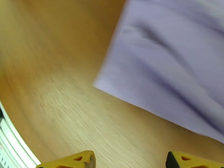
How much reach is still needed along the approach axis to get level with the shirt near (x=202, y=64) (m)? 0.114 meters
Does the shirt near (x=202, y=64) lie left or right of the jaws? Right
